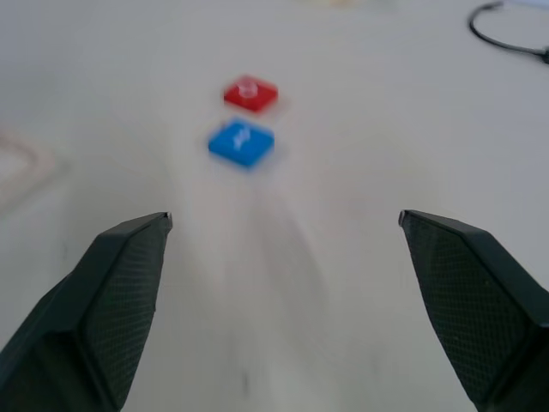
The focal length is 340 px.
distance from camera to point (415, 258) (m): 0.099
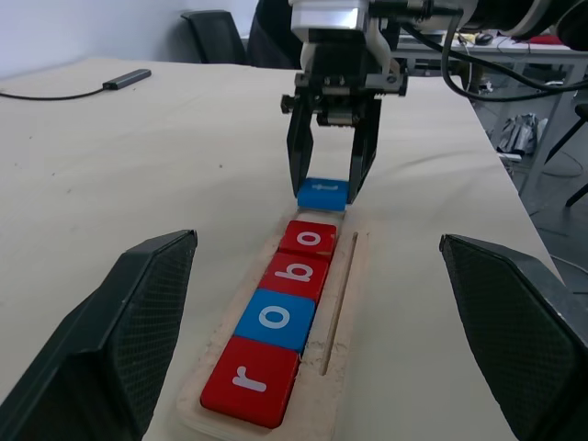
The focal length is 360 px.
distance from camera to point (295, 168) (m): 0.252
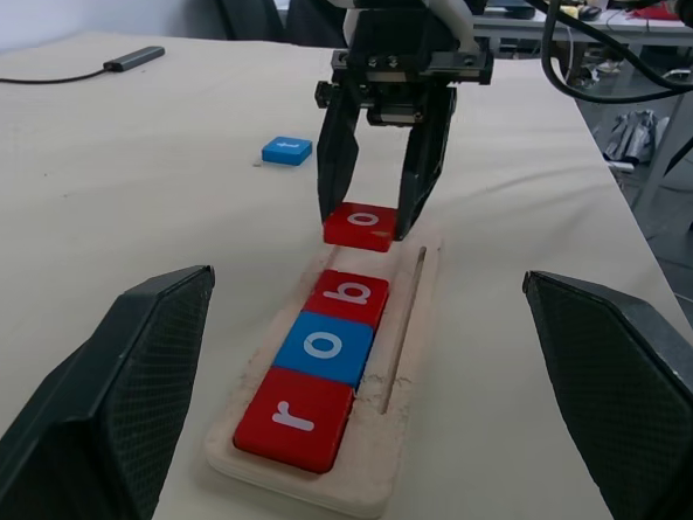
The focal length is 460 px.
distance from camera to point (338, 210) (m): 0.220
